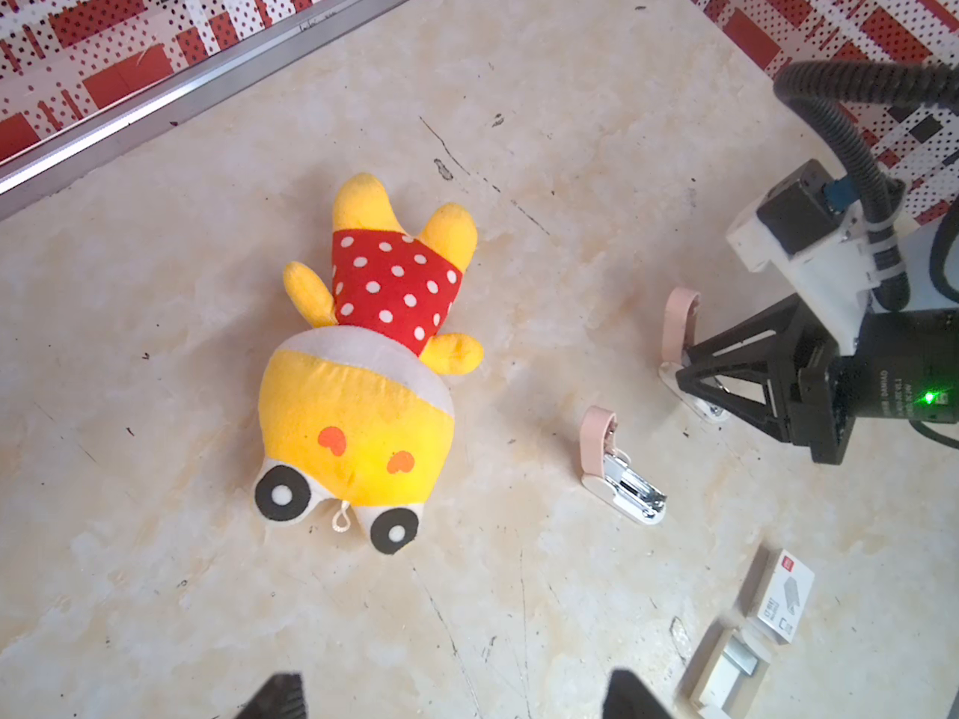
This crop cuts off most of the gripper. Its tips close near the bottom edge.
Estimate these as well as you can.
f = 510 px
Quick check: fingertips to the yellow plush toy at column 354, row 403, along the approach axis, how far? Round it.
About 18 centimetres.

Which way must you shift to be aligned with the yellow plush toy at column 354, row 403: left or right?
Hmm, left.

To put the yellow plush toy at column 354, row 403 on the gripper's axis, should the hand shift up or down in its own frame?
Shift down.

